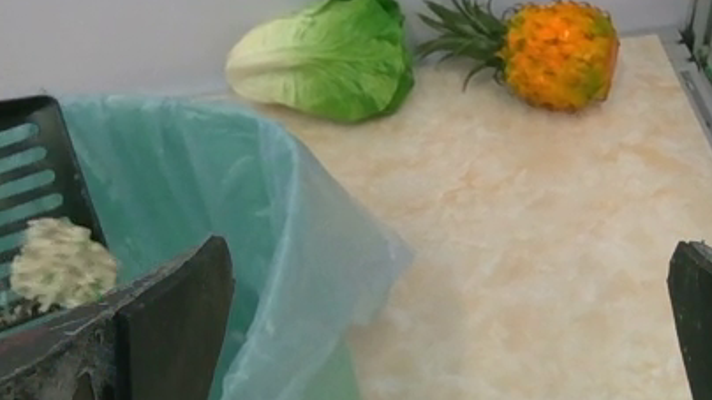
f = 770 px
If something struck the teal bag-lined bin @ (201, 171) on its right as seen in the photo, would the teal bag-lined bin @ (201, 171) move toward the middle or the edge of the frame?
the edge
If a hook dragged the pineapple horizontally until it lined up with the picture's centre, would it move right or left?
left
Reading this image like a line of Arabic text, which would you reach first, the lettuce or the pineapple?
the pineapple
